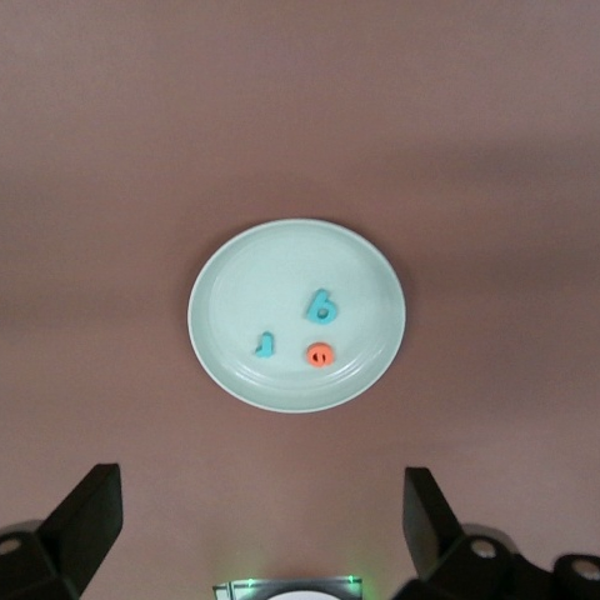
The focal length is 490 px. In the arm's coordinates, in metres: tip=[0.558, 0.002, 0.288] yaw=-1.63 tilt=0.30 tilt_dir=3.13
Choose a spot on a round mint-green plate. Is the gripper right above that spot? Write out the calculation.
Round mint-green plate: at (259, 309)
Going straight down, the gripper lands at: (278, 238)
Offset right in the picture ≈ -0.020 m
Offset up in the picture ≈ -0.070 m
Picture right, in the arm's axes = (cos(yaw), sin(yaw)) = (cos(-1.63), sin(-1.63)) = (-0.059, -0.998)
Picture up, in the arm's axes = (-sin(yaw), cos(yaw)) = (0.998, -0.059)
Move = offset right × picture right + offset up × picture up = -0.020 × (-0.059, -0.998) + (-0.070) × (0.998, -0.059) = (-0.069, 0.024) m
Goal = tip + move = (0.558, 0.002) + (-0.069, 0.024) = (0.489, 0.026) m
Length of the move = √((-0.069)² + 0.024²) = 0.073 m
Lined up (within 0.02 m)? 0.073 ≥ 0.02, so no
